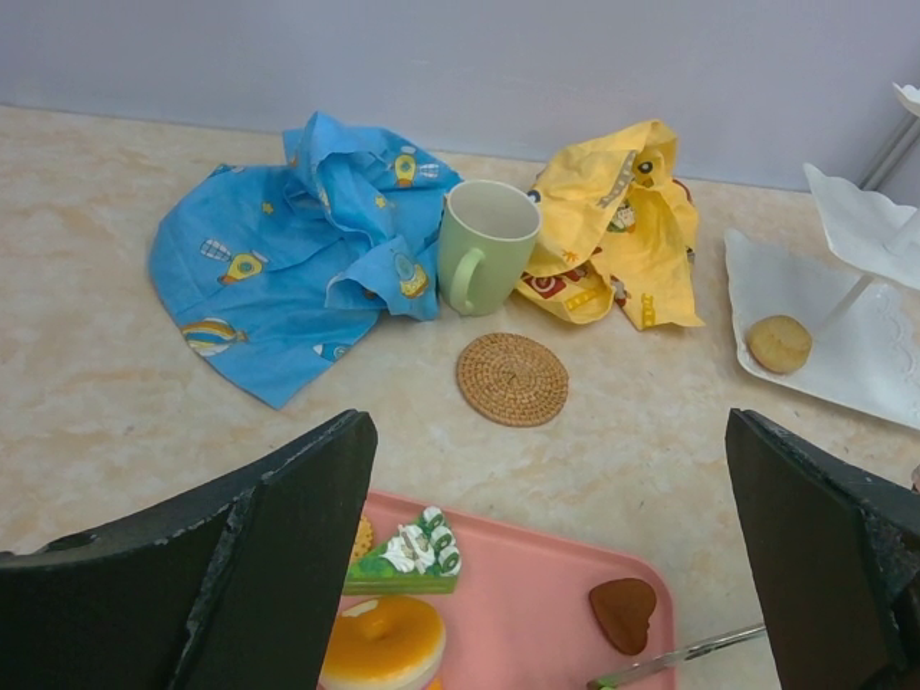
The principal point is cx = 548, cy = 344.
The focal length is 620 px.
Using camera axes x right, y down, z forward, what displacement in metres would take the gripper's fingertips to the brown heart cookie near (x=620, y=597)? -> (0.049, 0.152, 0.271)
